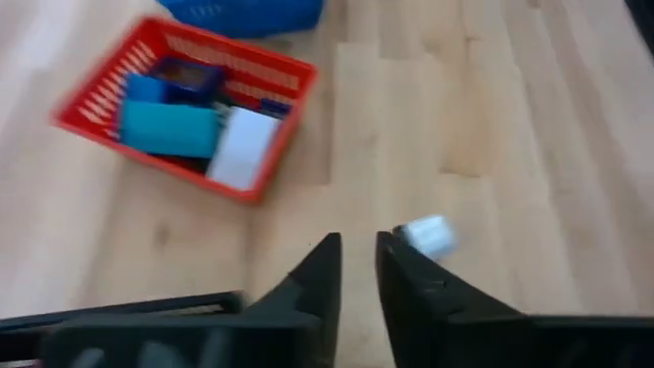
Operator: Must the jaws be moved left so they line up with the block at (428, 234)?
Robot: no
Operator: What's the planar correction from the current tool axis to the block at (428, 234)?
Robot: right by 5.7 centimetres and down by 5.2 centimetres
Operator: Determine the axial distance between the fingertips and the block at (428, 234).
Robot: approx. 10.4 centimetres
